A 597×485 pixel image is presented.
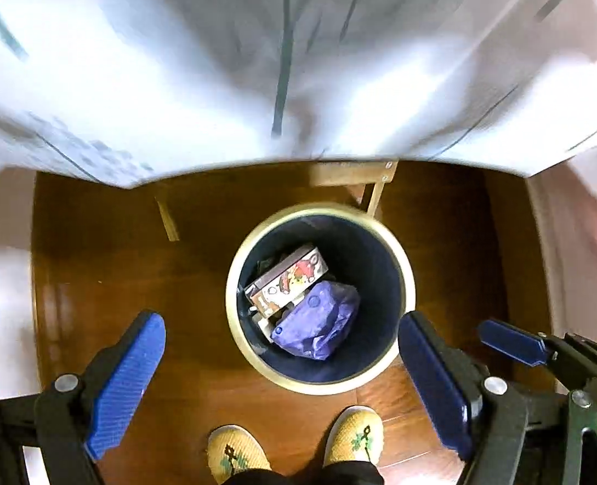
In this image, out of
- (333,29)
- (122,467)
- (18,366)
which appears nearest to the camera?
(333,29)

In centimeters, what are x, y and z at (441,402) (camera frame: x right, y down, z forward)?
(3.9, 4.4, 7.9)

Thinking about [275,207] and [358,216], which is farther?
[275,207]

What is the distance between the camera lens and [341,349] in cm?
51.7

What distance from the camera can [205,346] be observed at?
0.590 m

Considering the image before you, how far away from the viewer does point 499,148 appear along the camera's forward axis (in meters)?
0.193

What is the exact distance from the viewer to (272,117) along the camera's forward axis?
0.455 feet

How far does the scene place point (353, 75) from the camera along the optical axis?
11.3cm

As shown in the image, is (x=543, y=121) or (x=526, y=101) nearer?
(x=526, y=101)

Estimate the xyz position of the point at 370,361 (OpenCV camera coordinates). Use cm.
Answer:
(9.4, 15.5, 41.3)

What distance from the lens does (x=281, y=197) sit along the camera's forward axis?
66.4cm

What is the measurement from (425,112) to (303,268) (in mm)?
413

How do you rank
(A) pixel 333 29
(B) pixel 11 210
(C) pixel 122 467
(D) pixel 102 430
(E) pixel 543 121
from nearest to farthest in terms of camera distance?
(D) pixel 102 430 < (A) pixel 333 29 < (E) pixel 543 121 < (B) pixel 11 210 < (C) pixel 122 467

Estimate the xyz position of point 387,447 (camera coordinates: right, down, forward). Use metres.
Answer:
(0.195, 0.440, 0.611)

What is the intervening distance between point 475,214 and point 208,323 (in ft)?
2.122

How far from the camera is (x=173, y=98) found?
11.3cm

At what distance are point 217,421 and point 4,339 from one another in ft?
1.354

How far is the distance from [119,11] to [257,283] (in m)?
0.485

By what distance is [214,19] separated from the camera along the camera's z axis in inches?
3.05

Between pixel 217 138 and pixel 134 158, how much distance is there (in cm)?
4.7

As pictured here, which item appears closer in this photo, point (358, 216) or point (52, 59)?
point (52, 59)

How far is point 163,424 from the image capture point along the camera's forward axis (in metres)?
0.549

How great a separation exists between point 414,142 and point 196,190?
1.282 feet
